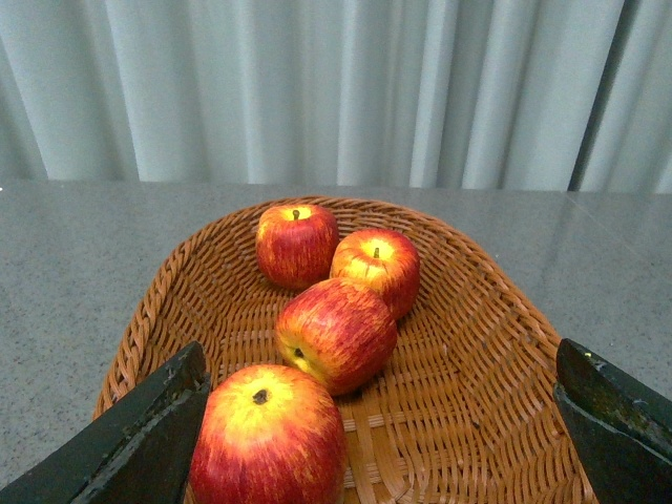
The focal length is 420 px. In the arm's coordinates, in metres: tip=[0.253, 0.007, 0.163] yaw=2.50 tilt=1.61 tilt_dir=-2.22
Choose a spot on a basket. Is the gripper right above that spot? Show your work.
Basket: at (477, 421)
Where the gripper would land: below the picture
Error right in the picture ≈ 0.079 m
Error up in the picture ≈ 0.093 m
Picture right, in the arm's axes = (cos(yaw), sin(yaw)) = (cos(2.50), sin(2.50)) = (-0.801, 0.598)
Picture up, in the arm's axes = (-sin(yaw), cos(yaw)) = (-0.598, -0.801)
Move = error right × picture right + error up × picture up = 0.079 × (-0.801, 0.598) + 0.093 × (-0.598, -0.801) = (-0.119, -0.027) m
Goal = tip + move = (0.253, 0.007) + (-0.119, -0.027) = (0.134, -0.020) m
Length of the move = √((-0.119)² + (-0.027)²) = 0.122 m
Lined up (within 0.02 m)? 0.122 ≥ 0.02, so no
